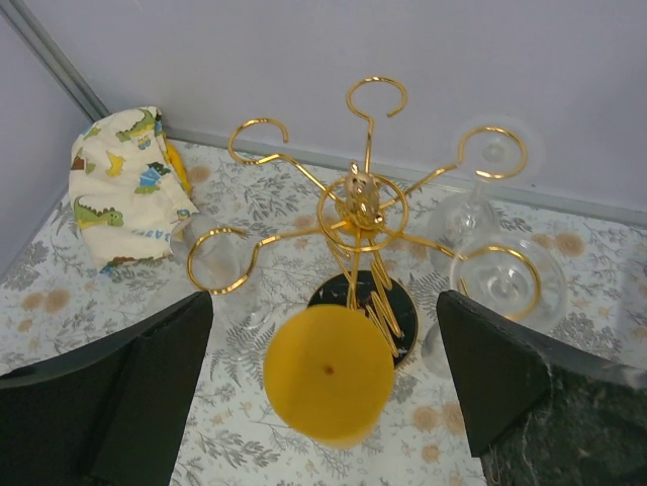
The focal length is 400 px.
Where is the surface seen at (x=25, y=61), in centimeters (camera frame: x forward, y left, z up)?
(64.8, 49.9, 30.8)

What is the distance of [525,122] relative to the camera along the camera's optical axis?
0.528 m

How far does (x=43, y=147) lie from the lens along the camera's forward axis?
711 mm

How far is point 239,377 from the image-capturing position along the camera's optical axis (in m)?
0.532

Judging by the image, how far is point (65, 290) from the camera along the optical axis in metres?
0.618

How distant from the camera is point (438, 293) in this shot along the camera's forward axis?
1.843 ft

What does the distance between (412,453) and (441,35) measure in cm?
49.3

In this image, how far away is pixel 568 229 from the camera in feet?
1.937

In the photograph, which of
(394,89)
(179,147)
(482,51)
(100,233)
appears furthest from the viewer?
(179,147)

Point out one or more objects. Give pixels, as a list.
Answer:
- gold wine glass rack (363, 203)

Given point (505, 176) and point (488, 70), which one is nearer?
point (505, 176)

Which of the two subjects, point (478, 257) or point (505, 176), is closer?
point (478, 257)

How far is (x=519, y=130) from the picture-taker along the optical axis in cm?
53.9

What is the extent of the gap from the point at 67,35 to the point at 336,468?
2.505 feet

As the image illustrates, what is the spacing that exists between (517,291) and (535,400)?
0.181 metres

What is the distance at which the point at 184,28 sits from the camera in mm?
555

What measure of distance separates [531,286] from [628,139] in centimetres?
40.4

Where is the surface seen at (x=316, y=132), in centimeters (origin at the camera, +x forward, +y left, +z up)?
(66.8, 1.7, 19.5)
